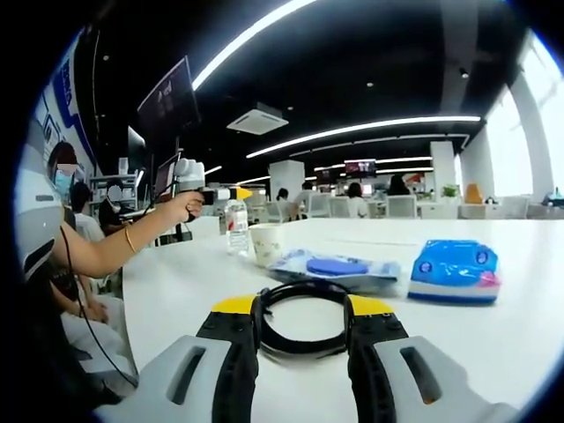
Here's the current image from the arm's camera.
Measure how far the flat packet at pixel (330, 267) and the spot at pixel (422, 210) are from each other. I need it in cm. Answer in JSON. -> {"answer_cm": 307}
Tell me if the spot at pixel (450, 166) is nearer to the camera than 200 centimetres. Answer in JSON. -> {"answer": false}
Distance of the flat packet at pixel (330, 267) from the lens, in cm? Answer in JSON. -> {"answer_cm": 29}
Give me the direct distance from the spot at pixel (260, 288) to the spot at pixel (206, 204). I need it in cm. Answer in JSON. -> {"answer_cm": 25}
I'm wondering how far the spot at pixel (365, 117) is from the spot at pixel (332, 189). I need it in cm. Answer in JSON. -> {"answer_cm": 186}
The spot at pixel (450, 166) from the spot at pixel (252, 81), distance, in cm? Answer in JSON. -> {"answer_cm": 567}
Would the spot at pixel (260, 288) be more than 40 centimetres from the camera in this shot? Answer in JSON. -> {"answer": false}
